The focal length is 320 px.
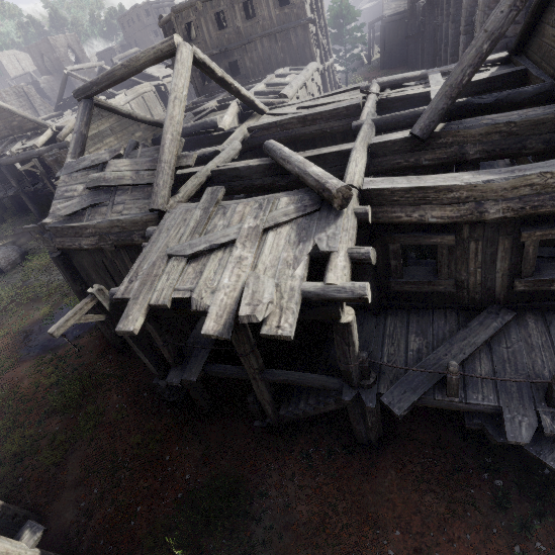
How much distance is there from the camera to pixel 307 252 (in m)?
5.69

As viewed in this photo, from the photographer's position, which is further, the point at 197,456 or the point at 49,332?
the point at 197,456

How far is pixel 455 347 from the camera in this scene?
21.3 ft

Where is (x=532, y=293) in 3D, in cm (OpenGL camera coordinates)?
(526, -35, -658)

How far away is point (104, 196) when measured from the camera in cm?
953

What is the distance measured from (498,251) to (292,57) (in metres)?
22.2

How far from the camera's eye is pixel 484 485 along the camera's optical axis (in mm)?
6662

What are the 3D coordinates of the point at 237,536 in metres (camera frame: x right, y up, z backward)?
(-0.93, -5.98, -7.18)

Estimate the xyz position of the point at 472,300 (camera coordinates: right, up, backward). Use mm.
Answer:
(4326, -531, -7077)

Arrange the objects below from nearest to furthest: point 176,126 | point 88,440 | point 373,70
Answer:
point 176,126
point 88,440
point 373,70

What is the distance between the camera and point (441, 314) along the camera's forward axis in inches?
288

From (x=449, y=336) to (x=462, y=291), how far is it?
3.41 feet

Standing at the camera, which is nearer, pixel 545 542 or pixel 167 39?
pixel 545 542

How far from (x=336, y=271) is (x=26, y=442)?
1215cm

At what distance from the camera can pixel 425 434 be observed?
7825 millimetres

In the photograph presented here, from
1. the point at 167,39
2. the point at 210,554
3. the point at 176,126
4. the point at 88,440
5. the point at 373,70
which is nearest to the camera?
the point at 210,554

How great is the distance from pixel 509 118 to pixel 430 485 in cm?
822

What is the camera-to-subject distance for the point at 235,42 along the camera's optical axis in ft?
76.0

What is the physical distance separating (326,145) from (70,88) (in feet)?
205

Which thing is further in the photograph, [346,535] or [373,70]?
[373,70]

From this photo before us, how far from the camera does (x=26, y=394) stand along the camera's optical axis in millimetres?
12153

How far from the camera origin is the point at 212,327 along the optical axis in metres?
5.22

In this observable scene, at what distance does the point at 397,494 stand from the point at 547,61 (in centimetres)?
1120
